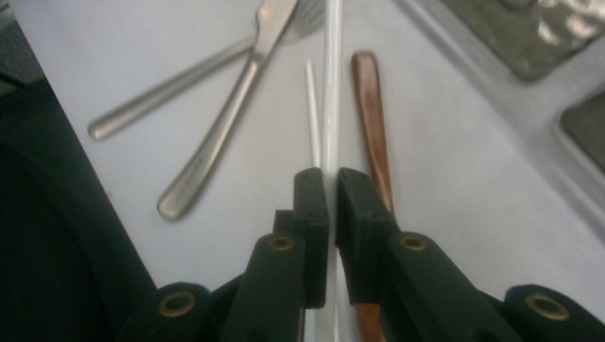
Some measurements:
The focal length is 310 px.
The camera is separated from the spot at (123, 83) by 20.4 cm.
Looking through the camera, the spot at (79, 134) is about 19.7 cm away.
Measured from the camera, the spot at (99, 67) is 20.8 cm away.
